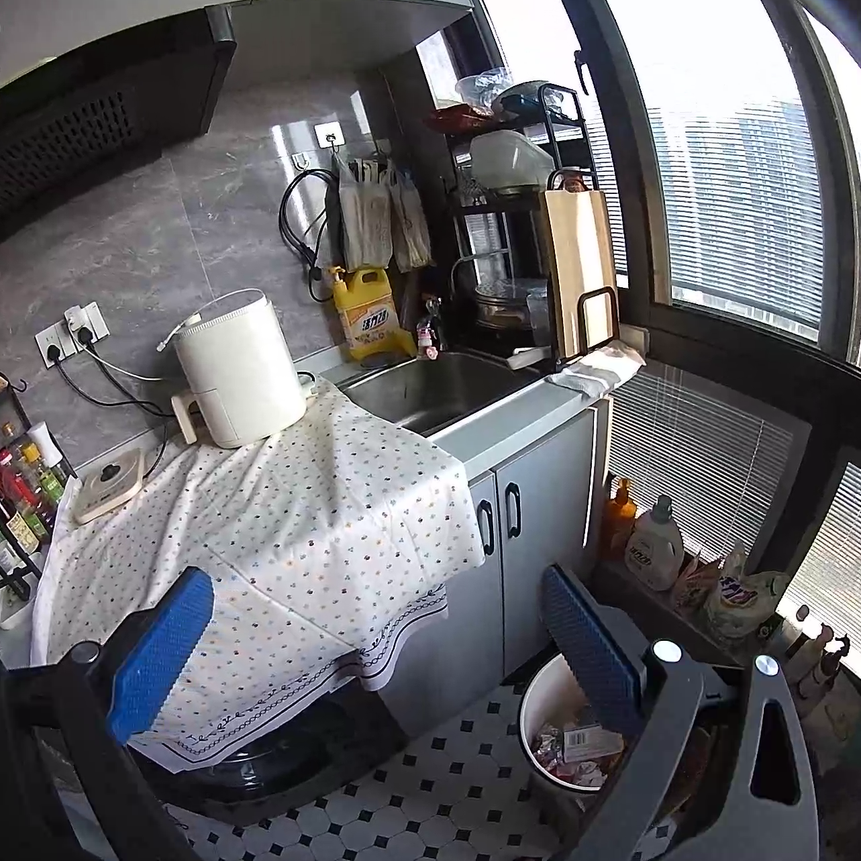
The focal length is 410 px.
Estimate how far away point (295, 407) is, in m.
0.802
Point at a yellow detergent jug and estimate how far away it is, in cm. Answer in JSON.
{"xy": [360, 292], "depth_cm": 94.1}
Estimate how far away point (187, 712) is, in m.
0.479
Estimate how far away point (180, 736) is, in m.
0.479
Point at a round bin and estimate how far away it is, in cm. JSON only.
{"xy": [554, 695], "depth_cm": 53.2}
